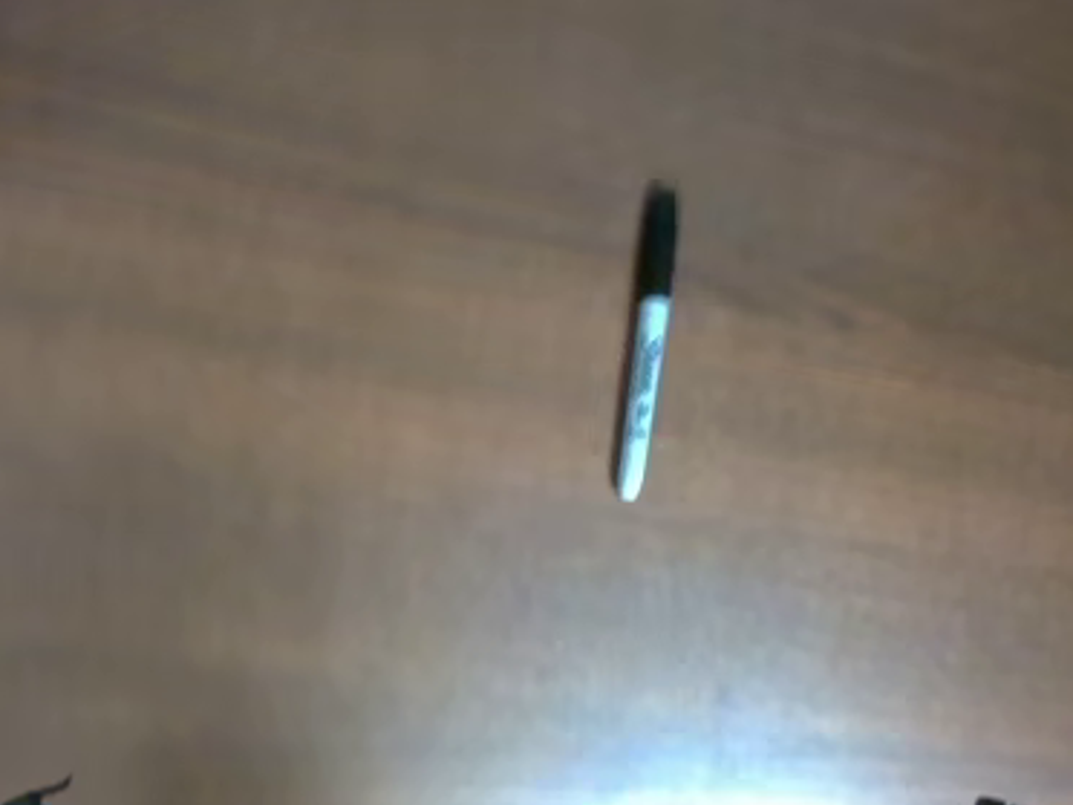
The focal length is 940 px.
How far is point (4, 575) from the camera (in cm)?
35.2
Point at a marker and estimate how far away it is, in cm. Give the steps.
Location: (661, 200)
Edges: (634, 501), (662, 185)
Size in pixels = sqrt((662 - 634)**2 + (501 - 185)**2) = 317 px
Real size ~ 14.3 cm
Depth = focal length * real size / size in pixels = 940 * 14.3 / 317 = 42.4 cm
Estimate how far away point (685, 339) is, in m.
0.422
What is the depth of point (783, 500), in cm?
43.5
